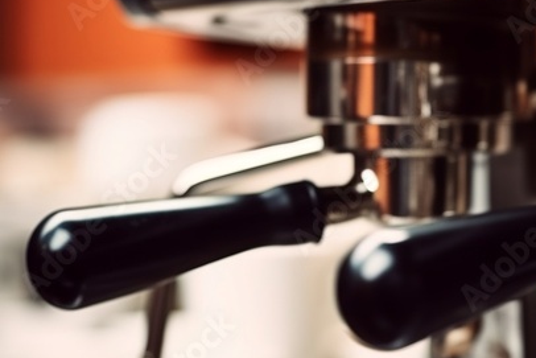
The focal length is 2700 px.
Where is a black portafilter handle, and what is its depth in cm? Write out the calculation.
Pixel: (164, 238)
Edges: (29, 267), (335, 196)
Apparent size = sqrt((335 - 29)**2 + (267 - 196)**2) = 314 px
Real size ~ 9.7 cm
Depth = focal length * real size / apparent size = 2700 * 9.7 / 314 = 83.4 cm
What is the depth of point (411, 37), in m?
0.88
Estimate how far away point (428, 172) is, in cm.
90.3
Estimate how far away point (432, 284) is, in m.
0.73
